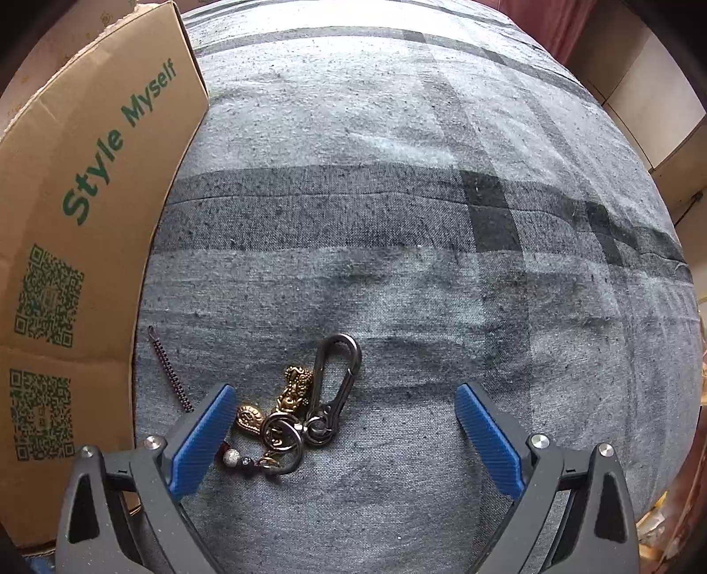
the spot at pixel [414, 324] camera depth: 0.117 m
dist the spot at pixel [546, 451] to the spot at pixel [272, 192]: 0.167 m
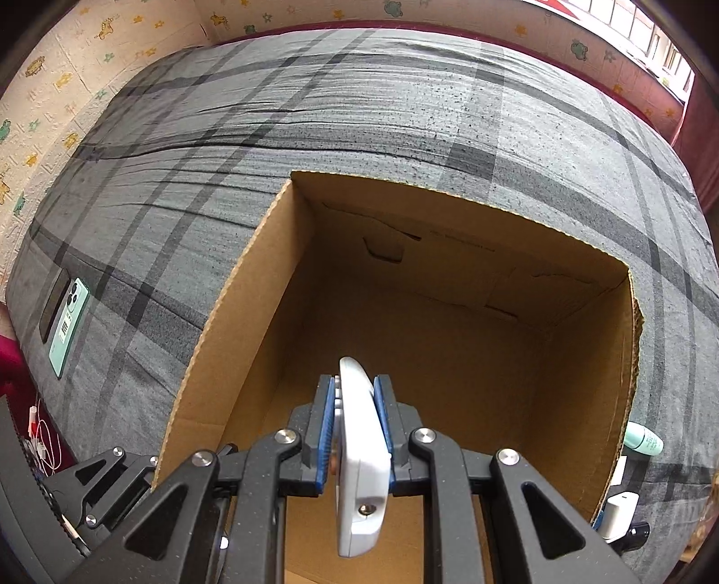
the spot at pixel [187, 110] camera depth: 0.426 m
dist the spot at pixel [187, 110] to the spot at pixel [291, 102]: 0.310 m
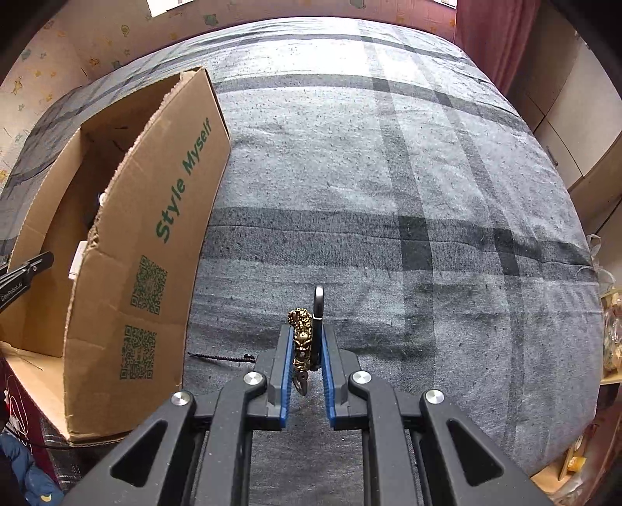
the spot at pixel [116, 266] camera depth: 0.101 m
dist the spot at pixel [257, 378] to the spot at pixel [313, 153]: 0.234 m
